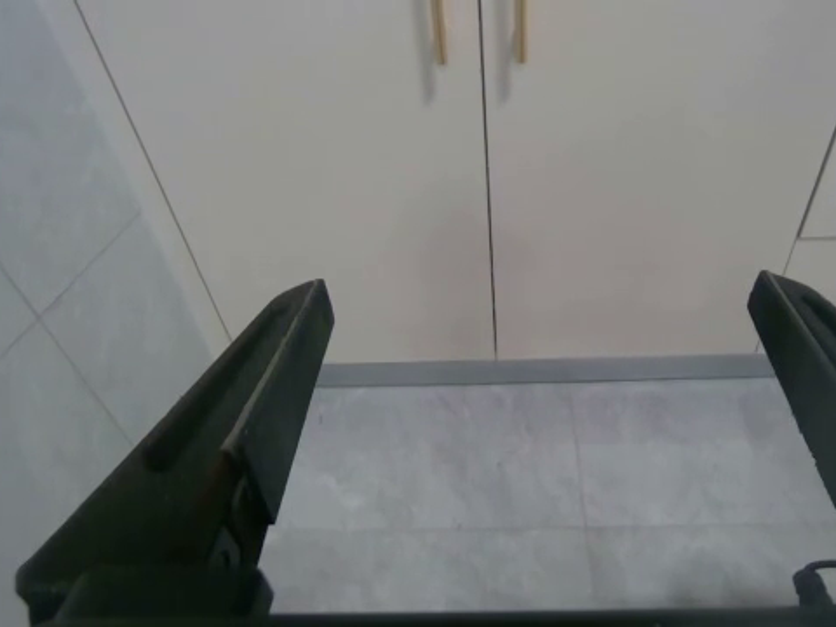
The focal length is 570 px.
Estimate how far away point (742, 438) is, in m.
0.885
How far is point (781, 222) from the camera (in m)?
0.714
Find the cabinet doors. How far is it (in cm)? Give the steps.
Position in the image: (467, 157)
Edges: (162, 182), (484, 173)
Size in pixels = √((484 − 162)² + (182 − 173)²) = 322 px
Physical size ≈ 38.4 cm
Depth = focal length × physical size ÷ size in pixels = 570 × 38.4 ÷ 322 = 68.0 cm
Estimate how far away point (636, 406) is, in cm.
94.2
